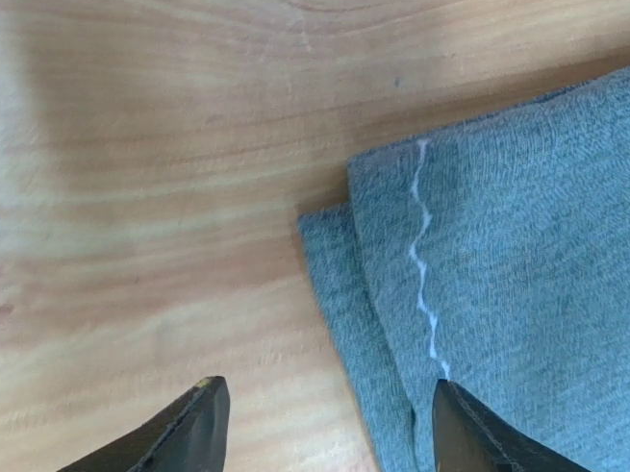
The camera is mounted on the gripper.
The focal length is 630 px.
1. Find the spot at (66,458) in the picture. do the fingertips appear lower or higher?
higher
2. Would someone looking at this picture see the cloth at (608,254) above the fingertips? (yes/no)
yes
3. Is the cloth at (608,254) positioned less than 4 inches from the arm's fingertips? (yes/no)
no
